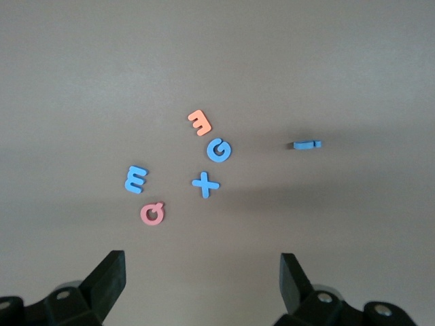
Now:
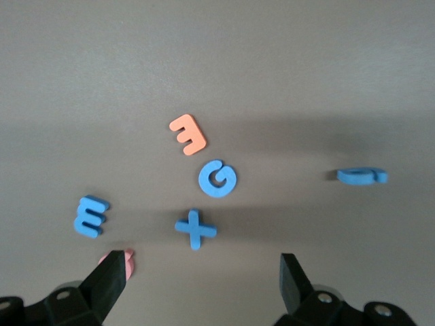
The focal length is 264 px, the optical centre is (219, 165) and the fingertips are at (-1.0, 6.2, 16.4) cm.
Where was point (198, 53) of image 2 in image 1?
[205, 73]
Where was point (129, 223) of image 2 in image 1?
[161, 183]
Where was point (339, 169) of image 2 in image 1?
[294, 141]
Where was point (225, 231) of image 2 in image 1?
[224, 185]
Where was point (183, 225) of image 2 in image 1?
[197, 181]
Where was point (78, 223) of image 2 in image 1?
[127, 183]
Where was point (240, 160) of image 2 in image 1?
[233, 138]
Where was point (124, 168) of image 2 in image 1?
[158, 146]
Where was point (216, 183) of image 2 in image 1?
[218, 153]
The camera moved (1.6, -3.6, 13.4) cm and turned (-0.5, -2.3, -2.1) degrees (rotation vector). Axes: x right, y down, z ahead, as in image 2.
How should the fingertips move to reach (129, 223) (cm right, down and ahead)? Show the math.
Match in image 1: (161, 183)
Lens distortion: small
Corrected for the turn = (161, 183) rotated by (0.5, 2.3, 2.1) degrees = (171, 179)
Disparity in y = 179 - 223 = -44 px
Pixels from centre = 179 - 165 = 14 px
Depth = (focal length * move down - pixels from centre * move ahead) / disparity = (264 * (-3.6) - 14 * 13.4) / (-44) = (-950.4 - 187.6) / (-44) = -1138 / (-44) = 25.9 cm
Right of the camera = (x - centre x) * depth / focal length = (129 - 219) * 25.9 / 264 = -8.8 cm
Down from the camera = (y - centre y) * depth / focal length = (223 - 165) * 25.9 / 264 = 5.7 cm
From the fingertips = (right, down, depth) - fingertips = (-8.8, 5.7, 25.9) - (-1.0, 6.2, 16.4) = (-7.8, -0.5, 9.5) cm
Is that point where the fingertips would close? no
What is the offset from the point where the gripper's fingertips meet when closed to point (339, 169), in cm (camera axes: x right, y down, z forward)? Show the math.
Match in image 1: (294, 141)
Lens distortion: small
Corrected for the turn = (294, 141) rotated by (0.5, 2.3, 2.1) degrees = (307, 141)
Disparity in x = 307 - 339 = -32 px
Pixels from centre = 307 - 219 = 88 px
Depth = (focal length * move right - pixels from centre * move ahead) / disparity = (264 * 1.6 - 88 * 13.4) / (-32) = (422.4 - 1179.2) / (-32) = -756.8 / (-32) = 23.6 cm
Right of the camera = (x - centre x) * depth / focal length = (339 - 219) * 23.6 / 264 = 10.7 cm
Down from the camera = (y - centre y) * depth / focal length = (169 - 165) * 23.6 / 264 = 0.4 cm
From the fingertips = (right, down, depth) - fingertips = (10.7, 0.4, 23.6) - (-1.0, 6.2, 16.4) = (11.7, -5.8, 7.2) cm
Is that point where the fingertips would close? no
